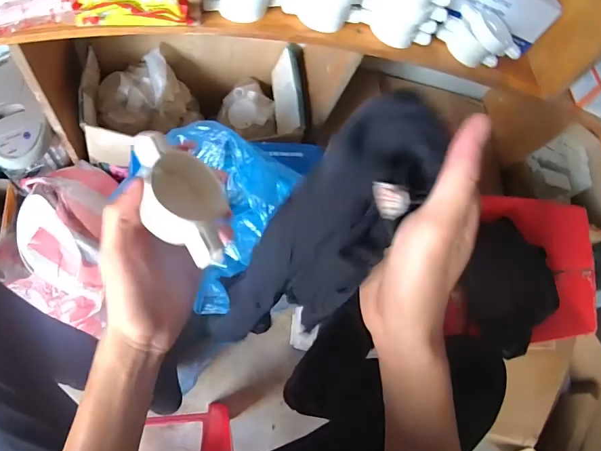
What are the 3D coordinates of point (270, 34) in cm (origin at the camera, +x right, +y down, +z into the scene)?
(-2.5, -26.2, 53.5)

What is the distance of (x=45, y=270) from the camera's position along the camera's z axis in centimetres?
74.8

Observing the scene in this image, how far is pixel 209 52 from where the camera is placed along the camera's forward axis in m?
0.82

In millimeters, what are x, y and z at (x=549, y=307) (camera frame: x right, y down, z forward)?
(439, 115, 611)

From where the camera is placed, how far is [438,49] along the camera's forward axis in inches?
23.91

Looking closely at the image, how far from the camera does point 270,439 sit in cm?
96.2

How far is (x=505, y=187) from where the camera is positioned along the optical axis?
0.92 metres

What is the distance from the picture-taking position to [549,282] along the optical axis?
0.62 m

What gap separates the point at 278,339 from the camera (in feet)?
3.54

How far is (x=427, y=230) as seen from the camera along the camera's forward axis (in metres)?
0.21

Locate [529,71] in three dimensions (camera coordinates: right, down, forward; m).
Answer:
(0.446, -0.284, 0.654)

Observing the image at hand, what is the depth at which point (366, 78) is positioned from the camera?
0.86 meters
